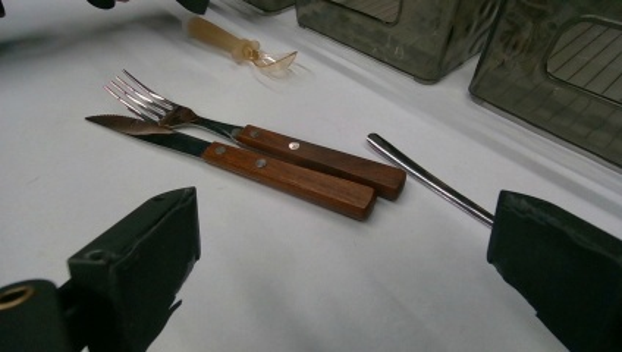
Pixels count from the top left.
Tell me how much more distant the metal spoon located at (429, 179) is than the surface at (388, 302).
38 millimeters
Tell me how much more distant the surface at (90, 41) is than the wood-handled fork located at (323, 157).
135 millimeters
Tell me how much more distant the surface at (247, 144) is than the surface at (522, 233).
113 millimeters
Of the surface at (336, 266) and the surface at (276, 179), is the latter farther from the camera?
yes
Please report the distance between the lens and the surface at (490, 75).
188 millimeters
